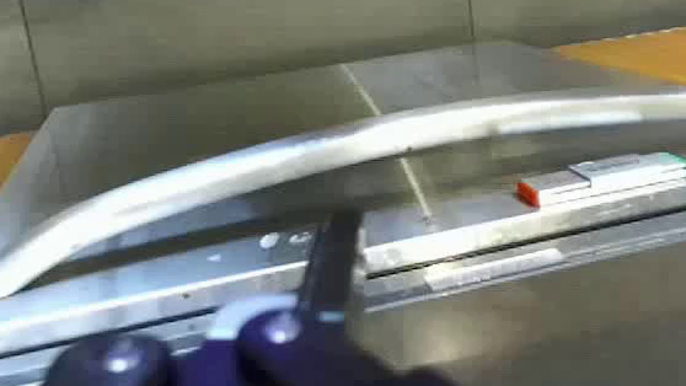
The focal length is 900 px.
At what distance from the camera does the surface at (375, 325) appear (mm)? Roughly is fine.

459

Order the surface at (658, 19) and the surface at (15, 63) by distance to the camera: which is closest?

surface at (15, 63)

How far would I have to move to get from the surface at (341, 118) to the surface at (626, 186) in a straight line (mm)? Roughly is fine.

415

